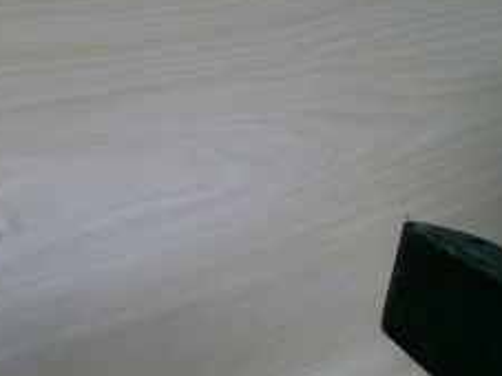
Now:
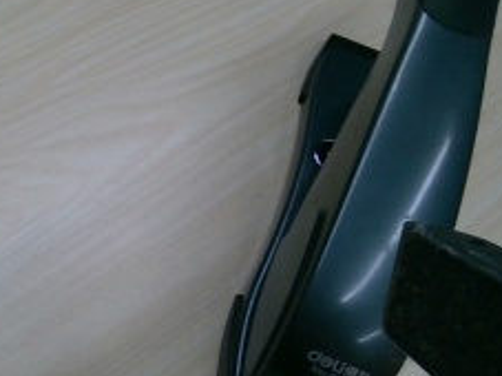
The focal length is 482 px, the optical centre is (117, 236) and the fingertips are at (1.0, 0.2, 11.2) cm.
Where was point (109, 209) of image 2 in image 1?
[358, 186]
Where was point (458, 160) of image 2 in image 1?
out of view
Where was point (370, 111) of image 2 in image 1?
out of view
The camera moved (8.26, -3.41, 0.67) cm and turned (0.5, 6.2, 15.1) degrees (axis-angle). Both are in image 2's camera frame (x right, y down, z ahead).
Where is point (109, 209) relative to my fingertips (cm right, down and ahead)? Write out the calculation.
Match in image 1: (358, 186)
Lens distortion: small
Corrected for the turn = (358, 186) rotated by (-0.5, -6.2, -15.1) degrees = (277, 141)
Shift in x = 277 − 109 = 168 px
Pixels from centre = 277 − 117 = 160 px
Depth = (focal length × move right − pixels from centre × move ahead) / shift = (482 × 8.26 − 160 × 0.67) / 168 = (3981.32 − 107.2) / 168 = 3874.12 / 168 = 23.1 cm
Right of the camera = (x − centre x) × depth / focal length = (109 − 117) × 23.1 / 482 = -0.4 cm
Down from the camera = (y − centre y) × depth / focal length = (209 − 236) × 23.1 / 482 = -1.3 cm
Offset = (right, down, depth) − fingertips = (-0.4, -1.3, 23.1) − (1.0, 0.2, 11.2) = (-1.4, -1.5, 11.9) cm
Between the fingers? no
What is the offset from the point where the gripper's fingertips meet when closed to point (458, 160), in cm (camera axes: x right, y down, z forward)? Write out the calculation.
Match in image 1: out of view, so can't triangulate
Depth by eye ≈ 16.4 cm
Right of the camera ≈ 11.8 cm
Down from the camera ≈ -2.6 cm
Offset = (right, down, depth) − fingertips = (11.8, -2.6, 16.4) − (1.0, 0.2, 11.2) = (10.8, -2.8, 5.2) cm
Between the fingers? no
